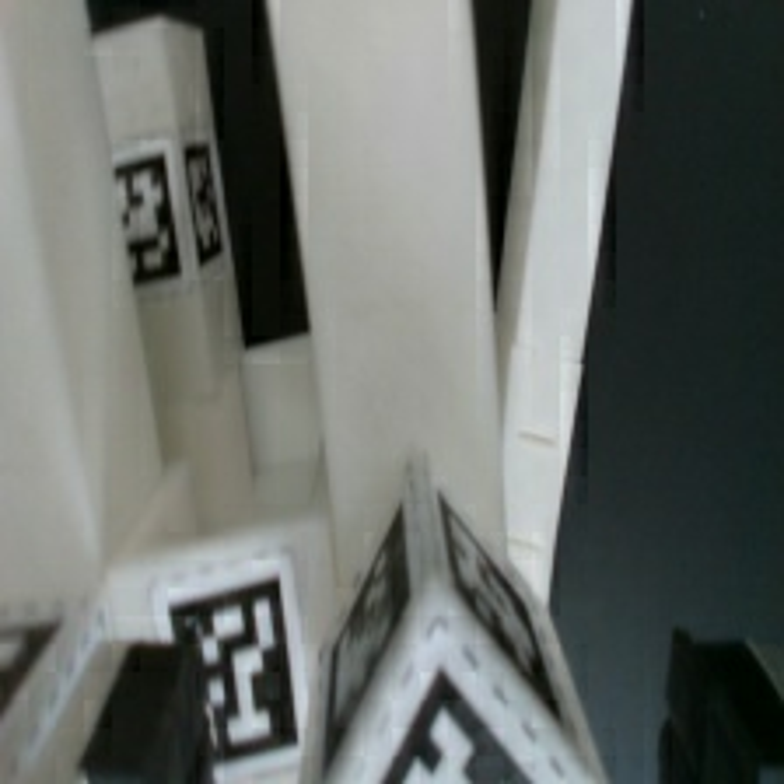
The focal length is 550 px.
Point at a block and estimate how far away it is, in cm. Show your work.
Position in the image: (386, 145)
Endpoints: (310, 294), (488, 279)
Size in the image = √((488 - 310)² + (294 - 279)²) = 179 px
Actual size ≈ 3.0 cm
Distance = focal length × actual size / size in the image = 550 × 3.0 / 179 = 9.2 cm
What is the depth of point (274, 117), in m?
0.180
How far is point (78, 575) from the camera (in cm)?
9.8
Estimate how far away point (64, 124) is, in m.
0.101
